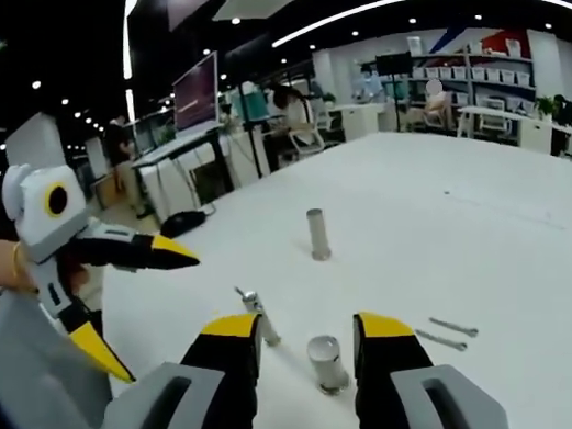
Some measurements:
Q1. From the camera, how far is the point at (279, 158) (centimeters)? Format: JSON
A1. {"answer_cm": 254.7}

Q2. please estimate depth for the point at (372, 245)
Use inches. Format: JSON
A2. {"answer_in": 11.5}

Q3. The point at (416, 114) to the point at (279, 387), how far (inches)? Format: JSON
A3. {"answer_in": 174.5}

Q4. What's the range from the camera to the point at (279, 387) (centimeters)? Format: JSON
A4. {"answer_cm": 15.2}

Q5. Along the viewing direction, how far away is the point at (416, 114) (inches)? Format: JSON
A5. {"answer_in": 133.9}

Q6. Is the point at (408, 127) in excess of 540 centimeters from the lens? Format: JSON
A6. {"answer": false}

